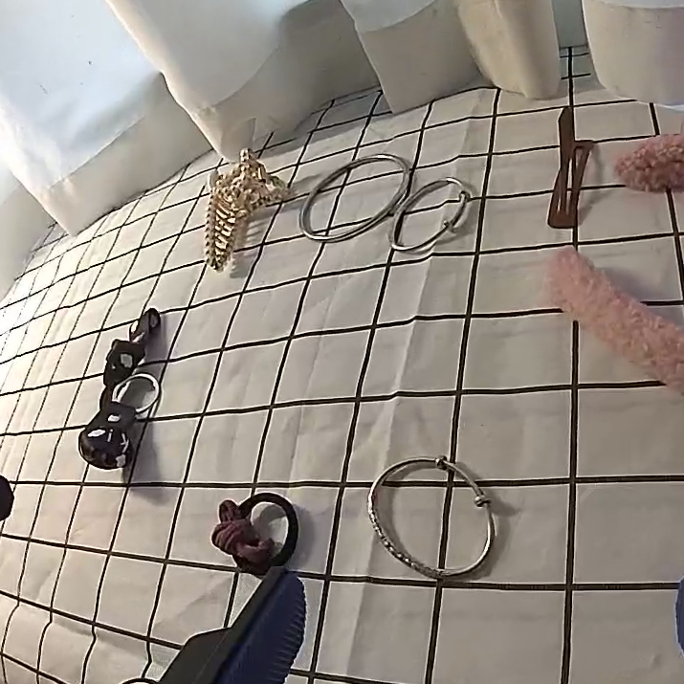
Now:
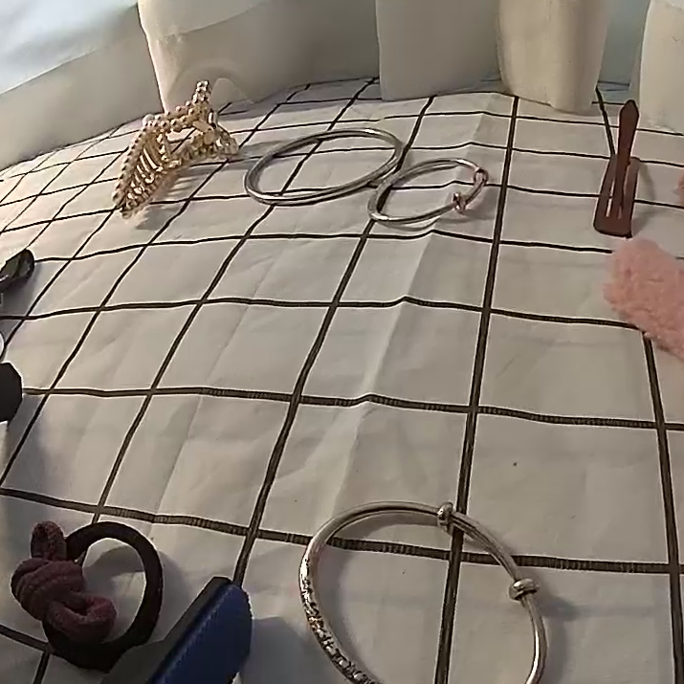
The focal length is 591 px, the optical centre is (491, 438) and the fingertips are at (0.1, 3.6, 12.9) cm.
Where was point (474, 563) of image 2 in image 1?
[459, 487]
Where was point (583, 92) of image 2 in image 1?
[548, 78]
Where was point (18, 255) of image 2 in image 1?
[146, 313]
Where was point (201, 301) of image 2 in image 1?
[290, 337]
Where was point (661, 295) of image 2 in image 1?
[572, 294]
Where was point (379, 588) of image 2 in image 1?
[410, 506]
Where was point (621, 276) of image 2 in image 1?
[553, 277]
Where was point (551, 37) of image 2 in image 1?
[507, 43]
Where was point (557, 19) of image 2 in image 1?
[507, 28]
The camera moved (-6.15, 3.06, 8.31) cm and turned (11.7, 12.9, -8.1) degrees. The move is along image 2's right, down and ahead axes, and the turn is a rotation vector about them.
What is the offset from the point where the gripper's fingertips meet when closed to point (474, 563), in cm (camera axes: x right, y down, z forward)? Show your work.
Match in image 1: (459, 487)
Lens distortion: small
Corrected for the turn = (459, 487) rotated by (-11.7, -12.9, 8.1) degrees = (301, 602)
Shift in x = 301 - 474 = -173 px
Pixels from centre = 301 - 491 = -190 px
Depth = (focal length * move right - pixels from centre * move ahead) / shift = (591 * (-6.15) - (-190) * 8.31) / (-173) = (-3634.65 - (-1578.9)) / (-173) = -2055.75 / (-173) = 11.9 cm
Right of the camera = (x - centre x) * depth / focal length = (474 - 491) * 11.9 / 591 = -0.3 cm
Down from the camera = (y - centre y) * depth / focal length = (563 - 438) * 11.9 / 591 = 2.5 cm
Offset = (right, down, depth) - fingertips = (-0.3, 2.5, 11.9) - (0.1, 3.6, 12.9) = (-0.4, -1.1, -1.0) cm
If I closed now, would that point be between the fingertips? maybe
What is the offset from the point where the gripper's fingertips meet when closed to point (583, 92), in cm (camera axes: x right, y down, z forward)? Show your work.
Match in image 1: (548, 78)
Lens distortion: large, but it mostly cancels out here
Corrected for the turn = (548, 78) rotated by (-11.7, -12.9, 8.1) degrees = (453, 229)
Shift in y = 229 - 92 = 137 px
Pixels from centre = 229 - 438 = -209 px
Depth = (focal length * move down - pixels from centre * move ahead) / shift = (591 * 3.06 - (-209) * 8.31) / 137 = (1808.46 - (-1736.79)) / 137 = 3545.25 / 137 = 25.9 cm
Right of the camera ≈ 4.7 cm
Down from the camera ≈ -17.5 cm
Offset = (right, down, depth) - fingertips = (4.7, -17.5, 25.9) - (0.1, 3.6, 12.9) = (4.6, -21.1, 13.0) cm
If I closed now, would that point be between the fingertips? no
